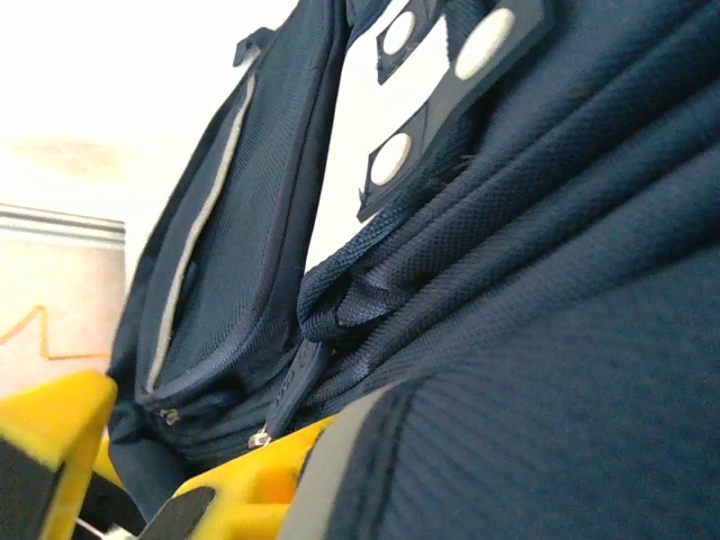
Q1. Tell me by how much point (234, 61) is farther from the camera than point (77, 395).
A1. 29 cm

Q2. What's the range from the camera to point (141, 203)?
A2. 66 cm

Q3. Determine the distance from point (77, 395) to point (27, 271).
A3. 65 cm

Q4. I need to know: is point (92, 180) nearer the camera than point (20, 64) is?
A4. Nope

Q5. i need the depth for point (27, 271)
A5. 67 cm

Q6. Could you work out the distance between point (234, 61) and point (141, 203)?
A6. 31 cm

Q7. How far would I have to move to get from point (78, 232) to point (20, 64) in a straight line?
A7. 34 cm

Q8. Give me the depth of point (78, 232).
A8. 72 cm

